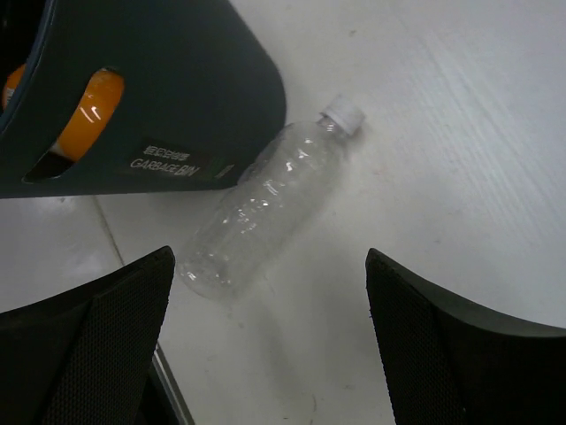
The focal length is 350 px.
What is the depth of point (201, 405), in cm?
37.7
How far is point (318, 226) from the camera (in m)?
0.33
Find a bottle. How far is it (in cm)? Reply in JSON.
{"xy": [268, 207], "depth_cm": 34.3}
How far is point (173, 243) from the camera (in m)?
0.38
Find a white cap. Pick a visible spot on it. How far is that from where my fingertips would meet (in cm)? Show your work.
Where the fingertips would meet: pixel (268, 256), depth ≈ 14.9 cm
White cap: pixel (342, 111), depth ≈ 27.6 cm
Forward = object depth - fingertip depth = 27.6 - 14.9 = 12.7 cm
Right of the fingertips ≈ 5.4 cm
Down from the fingertips ≈ -10.1 cm
Distance = √(forward² + right² + down²) = √(12.7² + 5.4² + (-10.1)²) = 17.1 cm
